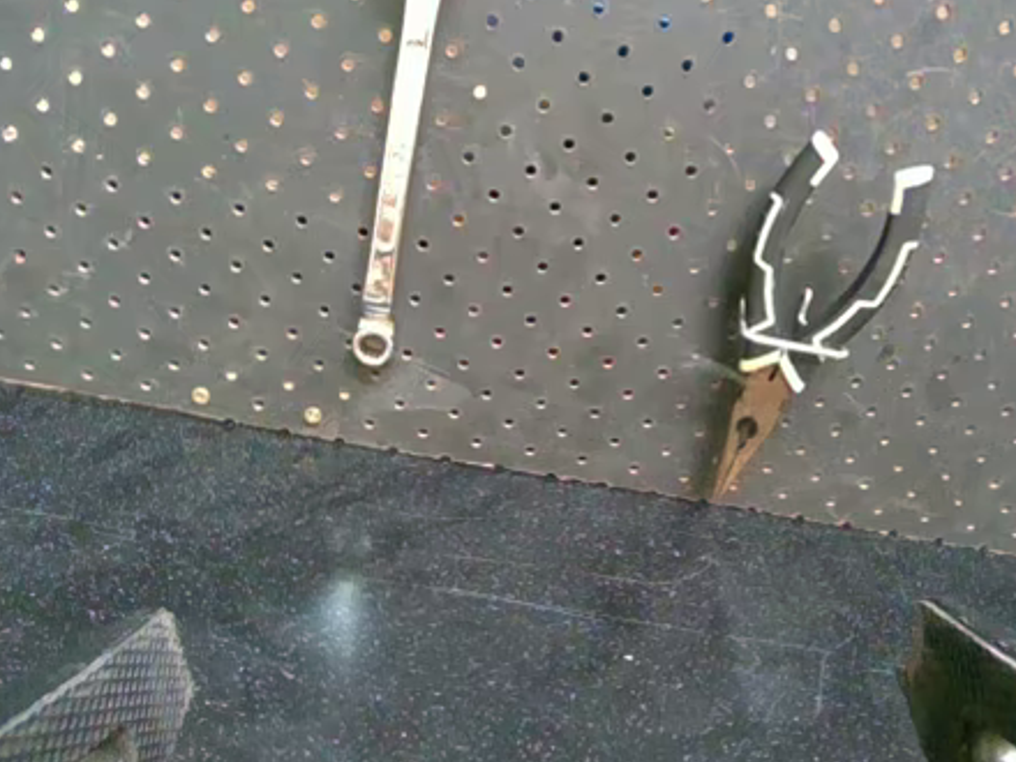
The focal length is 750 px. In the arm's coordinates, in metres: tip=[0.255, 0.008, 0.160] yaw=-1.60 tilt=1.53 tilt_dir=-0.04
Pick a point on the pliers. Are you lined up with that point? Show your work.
Pliers: at (809, 305)
Spot straight below the gripper: below the image
Gap right in the image ≈ 0.118 m
Gap up in the image ≈ 0.246 m
Image right, in the arm's axes = (cos(yaw), sin(yaw)) = (cos(-1.60), sin(-1.60)) = (-0.029, -1.000)
Image up, in the arm's axes = (-sin(yaw), cos(yaw)) = (1.000, -0.029)
Move = gap right × image right + gap up × image up = 0.118 × (-0.029, -1.000) + 0.246 × (1.000, -0.029) = (0.243, -0.125) m
Goal = tip + move = (0.255, 0.008) + (0.243, -0.125) = (0.498, -0.117) m
Length of the move = √(0.243² + (-0.125)²) = 0.273 m
Lined up (within 0.02 m)? 0.273 ≥ 0.02, so no
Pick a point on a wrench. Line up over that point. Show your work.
Wrench: at (393, 169)
Spot straight below the gripper: below the image
Gap right in the image ≈ -0.069 m
Gap up in the image ≈ 0.231 m
Image right, in the arm's axes = (cos(yaw), sin(yaw)) = (cos(-1.60), sin(-1.60)) = (-0.029, -1.000)
Image up, in the arm's axes = (-sin(yaw), cos(yaw)) = (1.000, -0.029)
Move = gap right × image right + gap up × image up = -0.069 × (-0.029, -1.000) + 0.231 × (1.000, -0.029) = (0.233, 0.062) m
Goal = tip + move = (0.255, 0.008) + (0.233, 0.062) = (0.488, 0.070) m
Length of the move = √(0.233² + 0.062²) = 0.241 m
Already lined up (within 0.02 m)? 0.241 ≥ 0.02, so no
